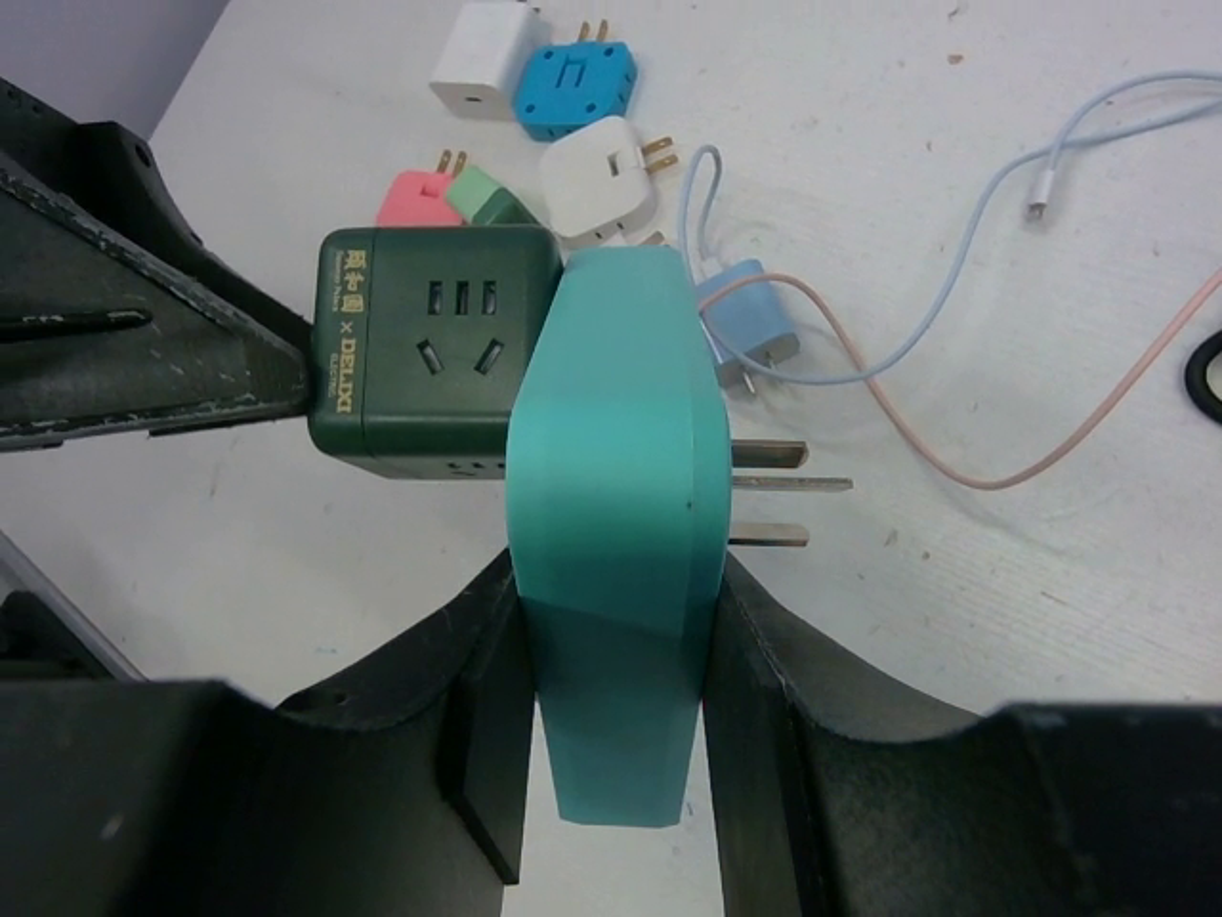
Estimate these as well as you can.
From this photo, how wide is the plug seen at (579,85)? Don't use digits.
seven centimetres
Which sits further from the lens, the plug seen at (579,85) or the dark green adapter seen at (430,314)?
the plug
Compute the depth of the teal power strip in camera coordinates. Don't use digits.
ten centimetres
